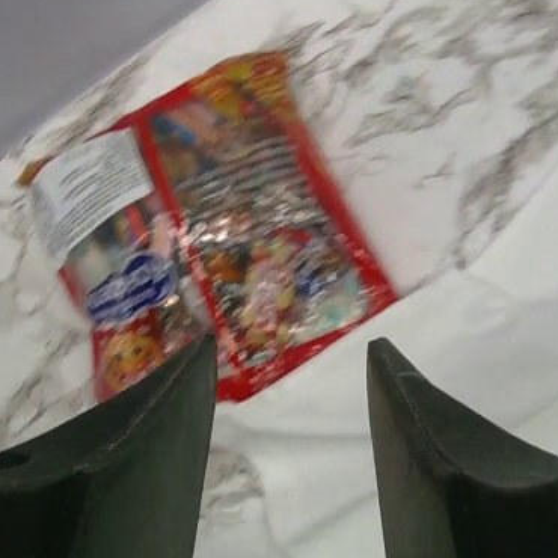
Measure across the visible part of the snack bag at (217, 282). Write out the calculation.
True size: about 19.7 cm
Opposite edges: (139, 110), (264, 385)
Size in the image = sqrt((264 - 139)^2 + (385 - 110)^2) = 302 px
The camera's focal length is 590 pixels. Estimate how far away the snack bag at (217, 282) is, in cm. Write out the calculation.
Depth = focal length * true size / size in the image = 590 * 19.7 / 302 = 38.5 cm
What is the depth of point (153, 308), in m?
0.355
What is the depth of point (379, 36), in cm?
42.0
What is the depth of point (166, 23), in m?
0.458
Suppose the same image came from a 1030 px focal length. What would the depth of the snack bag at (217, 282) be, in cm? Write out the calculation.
Depth = focal length * true size / size in the image = 1030 * 19.7 / 302 = 67.2 cm
